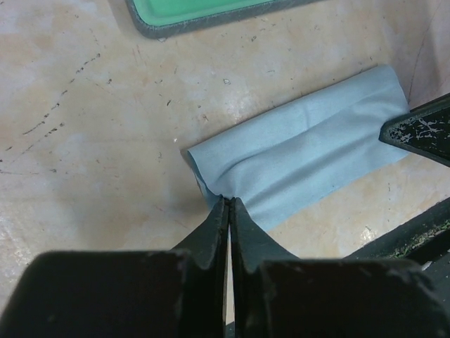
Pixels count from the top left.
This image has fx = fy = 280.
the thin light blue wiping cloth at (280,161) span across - 6.2 cm.
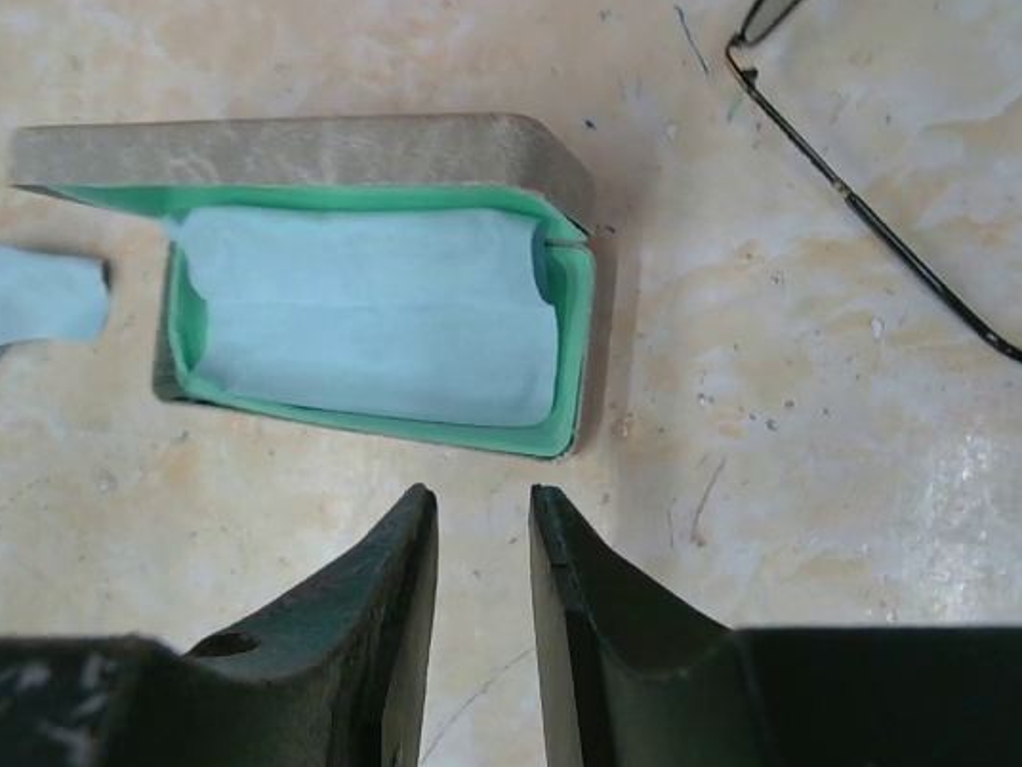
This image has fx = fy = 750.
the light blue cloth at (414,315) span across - 6.8 cm.
